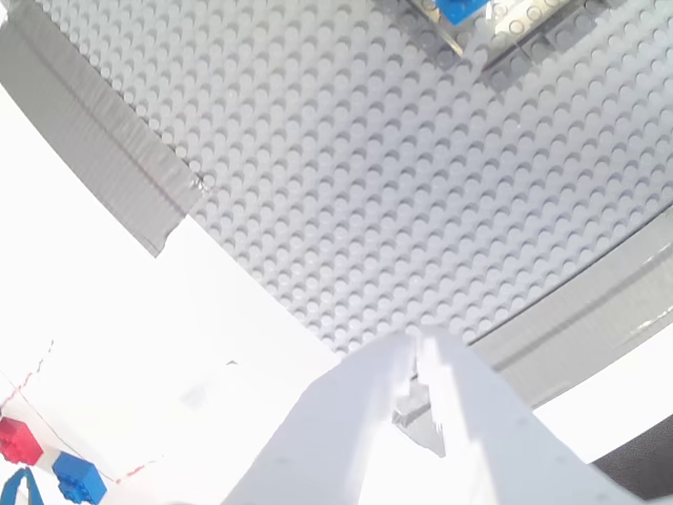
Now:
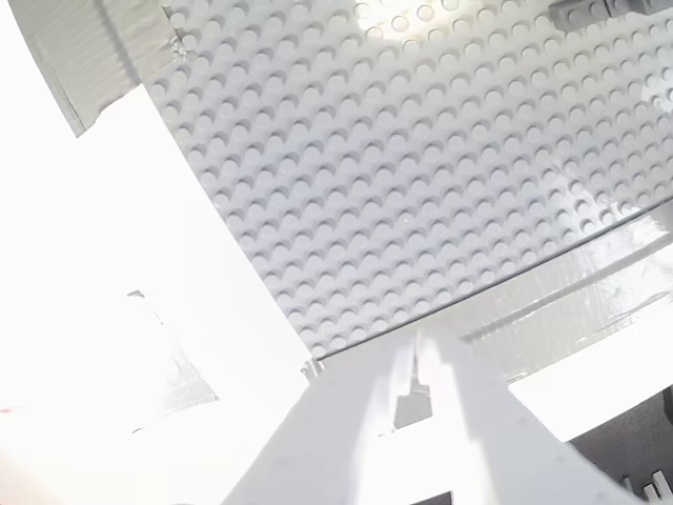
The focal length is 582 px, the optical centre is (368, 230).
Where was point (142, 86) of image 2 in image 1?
[189, 216]
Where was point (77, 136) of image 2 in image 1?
[155, 257]
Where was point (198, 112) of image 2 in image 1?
[234, 228]
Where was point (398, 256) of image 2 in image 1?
[419, 309]
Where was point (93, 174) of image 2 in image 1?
[175, 283]
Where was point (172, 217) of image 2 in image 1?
[242, 305]
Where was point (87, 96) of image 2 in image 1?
[153, 229]
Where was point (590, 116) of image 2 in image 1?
[552, 158]
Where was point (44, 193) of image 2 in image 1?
[145, 300]
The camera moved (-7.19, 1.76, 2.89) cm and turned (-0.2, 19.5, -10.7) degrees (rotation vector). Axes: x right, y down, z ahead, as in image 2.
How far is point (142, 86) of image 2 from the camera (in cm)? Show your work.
Same point in image 1: (189, 216)
Lens distortion: too large to triangulate
Depth by eye ~ 15.9 cm
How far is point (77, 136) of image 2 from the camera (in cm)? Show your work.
Same point in image 1: (155, 257)
Lens distortion: too large to triangulate
Depth by eye ~ 16.4 cm
